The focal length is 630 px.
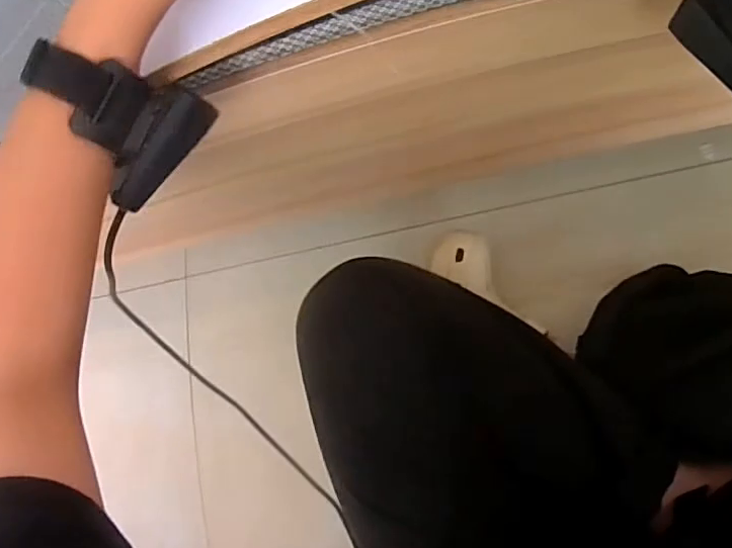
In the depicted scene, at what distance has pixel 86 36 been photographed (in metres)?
0.24

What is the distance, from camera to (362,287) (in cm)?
47.9

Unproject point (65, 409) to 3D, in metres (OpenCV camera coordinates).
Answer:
(-0.141, 0.064, 0.263)

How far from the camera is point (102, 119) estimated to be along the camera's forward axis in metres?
0.25

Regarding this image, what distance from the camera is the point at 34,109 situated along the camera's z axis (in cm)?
23.6

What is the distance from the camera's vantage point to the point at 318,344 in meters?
0.48

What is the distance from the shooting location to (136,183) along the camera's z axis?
0.991 feet

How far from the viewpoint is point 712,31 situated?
0.24 metres

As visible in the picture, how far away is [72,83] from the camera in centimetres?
24.0

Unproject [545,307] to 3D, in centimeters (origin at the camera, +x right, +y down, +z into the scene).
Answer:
(20.6, 4.0, 69.6)

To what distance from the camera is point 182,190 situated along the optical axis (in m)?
0.52
